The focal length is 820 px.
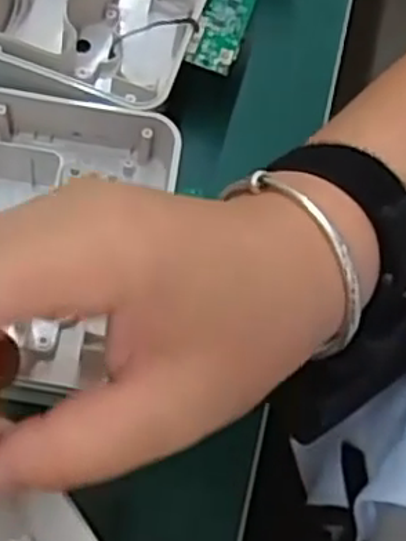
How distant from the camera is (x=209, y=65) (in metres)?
0.38

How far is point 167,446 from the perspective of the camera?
23.2cm

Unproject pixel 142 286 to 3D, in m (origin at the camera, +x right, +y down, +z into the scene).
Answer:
(-0.016, 0.004, 0.212)

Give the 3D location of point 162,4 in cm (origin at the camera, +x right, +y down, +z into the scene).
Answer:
(-2.1, -14.0, 42.0)

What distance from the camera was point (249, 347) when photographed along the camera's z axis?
0.24 m

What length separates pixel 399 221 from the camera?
0.27 meters

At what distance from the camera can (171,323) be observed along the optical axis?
0.22m

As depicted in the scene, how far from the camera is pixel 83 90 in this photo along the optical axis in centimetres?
36.6

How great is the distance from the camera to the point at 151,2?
0.42 metres

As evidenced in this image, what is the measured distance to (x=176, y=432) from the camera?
23.1 cm

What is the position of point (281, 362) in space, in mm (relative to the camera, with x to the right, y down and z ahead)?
(22, 26, 247)

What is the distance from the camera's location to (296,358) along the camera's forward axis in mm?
251
